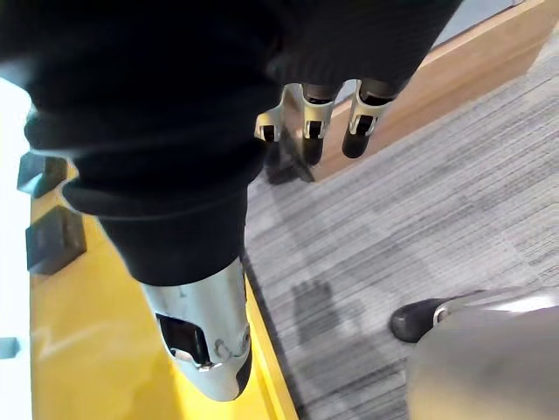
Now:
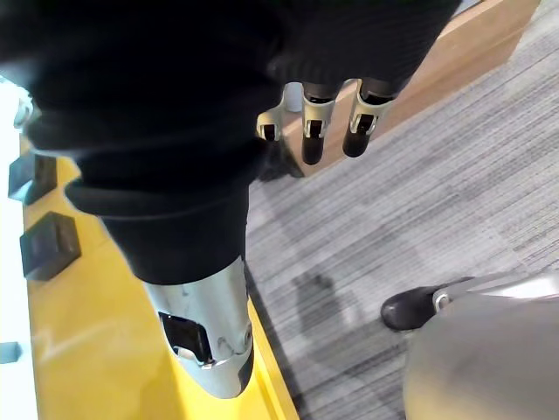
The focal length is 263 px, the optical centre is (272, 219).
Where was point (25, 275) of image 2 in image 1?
[29, 268]
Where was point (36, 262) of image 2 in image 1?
[40, 255]
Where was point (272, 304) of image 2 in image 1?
[276, 309]
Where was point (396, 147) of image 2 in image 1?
[410, 154]
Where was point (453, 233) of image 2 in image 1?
[467, 244]
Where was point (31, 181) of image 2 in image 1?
[40, 174]
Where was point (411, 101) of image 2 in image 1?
[427, 108]
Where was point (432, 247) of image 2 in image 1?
[445, 258]
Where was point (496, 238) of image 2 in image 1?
[511, 251]
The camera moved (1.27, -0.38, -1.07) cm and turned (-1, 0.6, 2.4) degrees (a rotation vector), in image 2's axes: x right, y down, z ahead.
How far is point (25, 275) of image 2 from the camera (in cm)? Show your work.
Same point in image 1: (29, 268)
Lens distortion: small
Corrected for the turn = (29, 268) rotated by (1, -0.6, -2.4) degrees = (27, 274)
Disparity in x = 27 − 25 = 2 px, too small to triangulate
Depth by eye ≈ 54.3 cm
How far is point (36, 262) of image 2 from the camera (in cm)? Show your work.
Same point in image 1: (40, 255)
Lens distortion: small
Corrected for the turn = (40, 255) rotated by (1, -0.6, -2.4) degrees = (37, 260)
Disparity in y = 260 − 262 = -2 px, too small to triangulate
Depth by eye ≈ 54.1 cm
